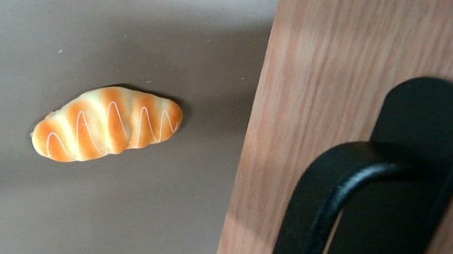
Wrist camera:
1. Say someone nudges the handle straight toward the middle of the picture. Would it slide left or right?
left
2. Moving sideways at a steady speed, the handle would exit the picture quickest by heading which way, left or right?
right
